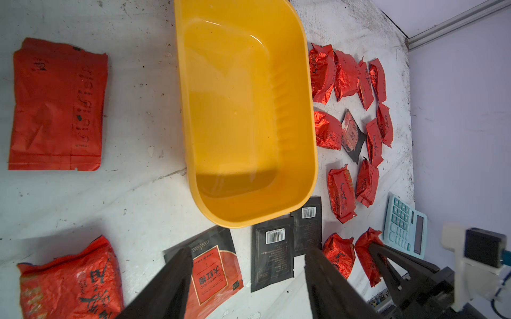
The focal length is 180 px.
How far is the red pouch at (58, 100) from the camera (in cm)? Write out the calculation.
Physical size ≈ 10.3 cm
Endpoints: (55, 169), (61, 43)
Size in pixels = sqrt((61 - 55)^2 + (169 - 43)^2) = 126 px
Distance = focal length * physical size / size in pixels = 180 * 10.3 / 126 = 14.7 cm
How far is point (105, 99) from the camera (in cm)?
17.5
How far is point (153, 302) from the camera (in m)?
0.061
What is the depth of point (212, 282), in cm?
21.6
